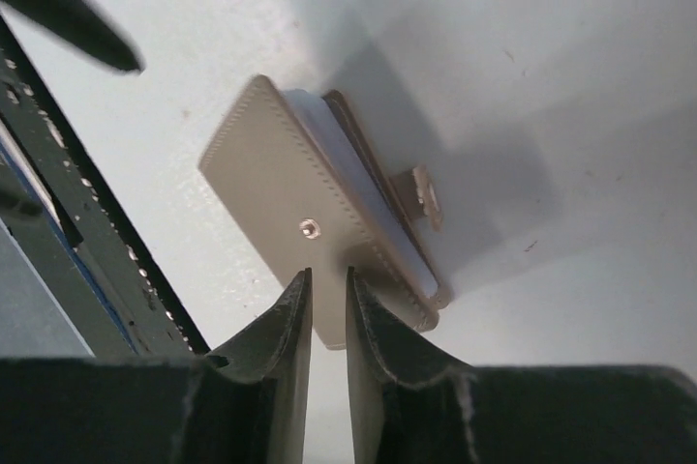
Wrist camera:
the card holder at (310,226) distance from viewpoint: 156mm
left/right shift for the card holder: 7mm left
